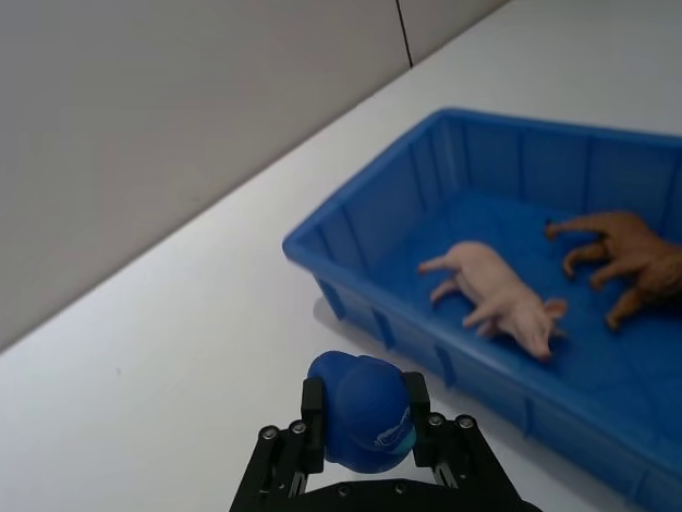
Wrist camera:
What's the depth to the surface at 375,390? 15.6 cm
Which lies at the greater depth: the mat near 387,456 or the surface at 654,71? This photo doesn't show any mat.
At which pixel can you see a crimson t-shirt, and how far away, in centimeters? I can't tell, because I don't see any crimson t-shirt.
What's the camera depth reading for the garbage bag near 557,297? This photo doesn't show any garbage bag.
